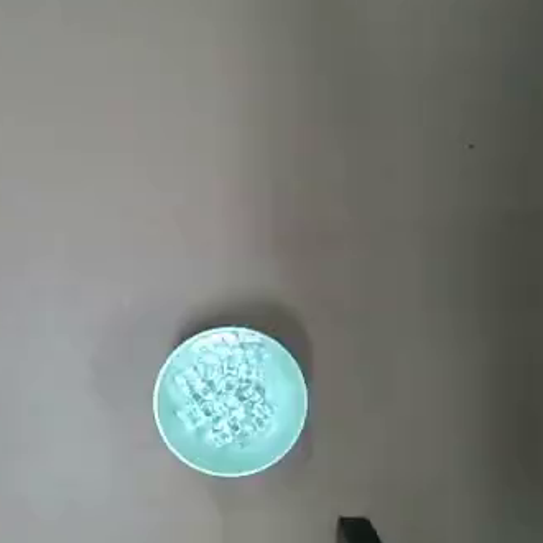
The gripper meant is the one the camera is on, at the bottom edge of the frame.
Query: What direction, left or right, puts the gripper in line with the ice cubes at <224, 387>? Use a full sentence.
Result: The side of the gripper that the ice cubes at <224, 387> is on is the right.
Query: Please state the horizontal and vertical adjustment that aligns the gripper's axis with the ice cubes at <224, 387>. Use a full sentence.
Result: To center the ice cubes at <224, 387> on the tool axis, the gripper moves 34 mm right and 67 mm down.
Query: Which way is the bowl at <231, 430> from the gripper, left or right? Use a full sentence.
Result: To bring the tool in line with the bowl at <231, 430>, nudge it right.
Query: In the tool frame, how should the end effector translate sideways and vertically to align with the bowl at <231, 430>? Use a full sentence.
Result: The in-plane displacement from the gripper axis to the bowl at <231, 430> amounts to 41 mm right and 108 mm down.
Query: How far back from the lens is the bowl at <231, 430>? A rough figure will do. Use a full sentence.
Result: The camera sees the bowl at <231, 430> at a depth of 598 mm.
